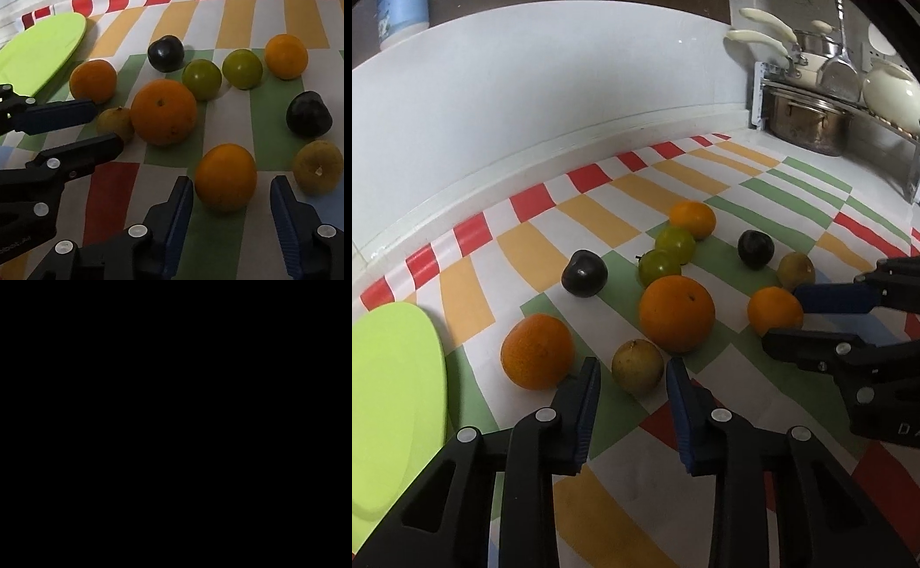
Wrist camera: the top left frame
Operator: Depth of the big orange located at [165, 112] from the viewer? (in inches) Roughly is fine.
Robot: 6 inches.
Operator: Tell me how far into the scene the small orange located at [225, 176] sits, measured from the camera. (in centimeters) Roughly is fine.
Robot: 11 centimeters.
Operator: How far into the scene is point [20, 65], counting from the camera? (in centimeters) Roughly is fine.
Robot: 30 centimeters.
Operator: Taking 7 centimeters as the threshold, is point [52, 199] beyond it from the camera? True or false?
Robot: True.
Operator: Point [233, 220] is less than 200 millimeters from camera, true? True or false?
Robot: True.
